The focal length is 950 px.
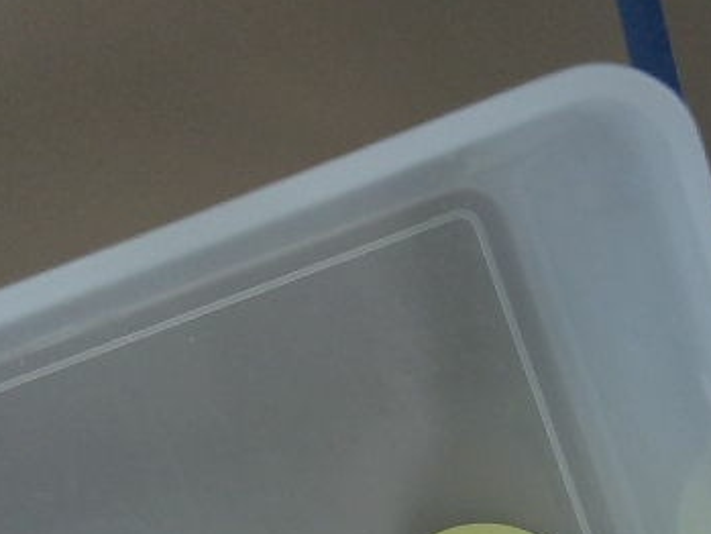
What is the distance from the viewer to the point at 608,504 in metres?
0.230

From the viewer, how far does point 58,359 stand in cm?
22.6

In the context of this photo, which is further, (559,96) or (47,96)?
(47,96)

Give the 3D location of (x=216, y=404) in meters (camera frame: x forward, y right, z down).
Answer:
(0.227, -0.034, 0.033)

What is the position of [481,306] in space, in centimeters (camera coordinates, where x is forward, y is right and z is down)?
(22.8, 3.0, 1.0)

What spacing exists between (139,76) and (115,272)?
0.112m

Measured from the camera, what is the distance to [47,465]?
22.7 cm

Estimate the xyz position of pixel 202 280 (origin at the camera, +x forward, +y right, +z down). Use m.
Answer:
(0.225, -0.036, 0.003)

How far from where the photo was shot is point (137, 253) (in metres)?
0.124

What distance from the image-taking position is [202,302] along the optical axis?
0.742 feet

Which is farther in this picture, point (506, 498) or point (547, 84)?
point (506, 498)

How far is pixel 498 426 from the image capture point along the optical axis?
0.230 meters

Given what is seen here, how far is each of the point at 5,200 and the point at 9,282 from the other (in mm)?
19

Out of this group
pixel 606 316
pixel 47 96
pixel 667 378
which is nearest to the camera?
pixel 667 378

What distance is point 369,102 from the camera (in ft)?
0.744

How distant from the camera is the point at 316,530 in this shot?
0.753 ft

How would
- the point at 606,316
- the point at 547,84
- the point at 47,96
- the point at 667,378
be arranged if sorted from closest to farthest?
the point at 547,84
the point at 667,378
the point at 606,316
the point at 47,96

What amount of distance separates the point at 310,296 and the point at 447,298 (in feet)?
0.108

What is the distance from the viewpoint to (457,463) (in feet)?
0.754

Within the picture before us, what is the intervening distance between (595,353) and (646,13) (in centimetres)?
8.2

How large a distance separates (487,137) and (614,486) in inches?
5.14

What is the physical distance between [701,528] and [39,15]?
18.1 cm

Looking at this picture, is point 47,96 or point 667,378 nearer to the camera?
point 667,378
